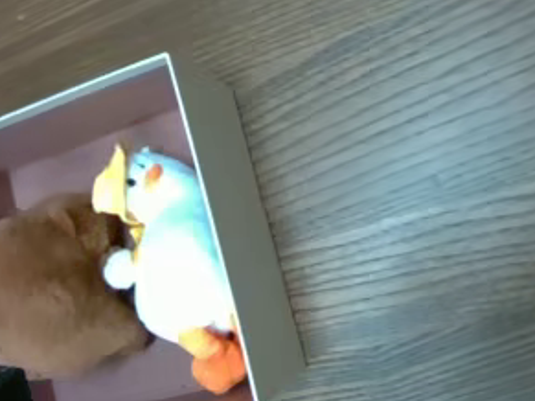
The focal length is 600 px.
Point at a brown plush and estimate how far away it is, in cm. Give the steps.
Position in the image: (59, 322)
Edge pixels: (36, 205), (73, 376)
Apparent span = sqrt((73 - 36)^2 + (376 - 205)^2) = 175 px
Actual span: about 10.6 cm
Depth = focal length * actual span / apparent span = 600 * 10.6 / 175 = 36.3 cm
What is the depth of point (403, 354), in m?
0.36
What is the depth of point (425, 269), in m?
0.36
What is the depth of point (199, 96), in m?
0.34
